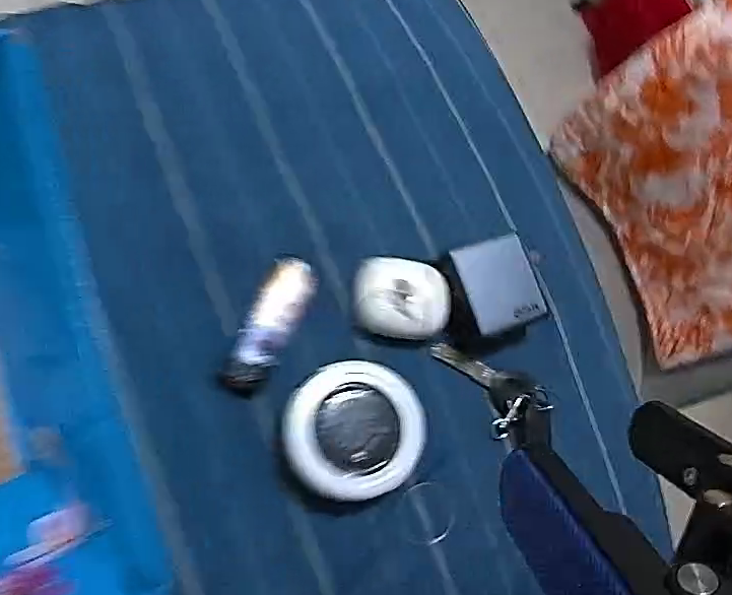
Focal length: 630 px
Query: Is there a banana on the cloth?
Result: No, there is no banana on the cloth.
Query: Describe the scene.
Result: Several small items, including a white ring with a dark center, a rounded white case, a grey box, a key and a small cylinder, sit on a blue striped cloth. Part of a black and blue gripper reaches in from the lower right. An orange and white patterned fabric is visible at the upper right, and the image is somewhat blurry.
Query: Order pixel (647, 261) and pixel (337, 337) by distance to the camera: which is closest?
Result: pixel (337, 337)
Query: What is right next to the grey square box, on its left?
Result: A rounded white case is next to the grey box, on its left.
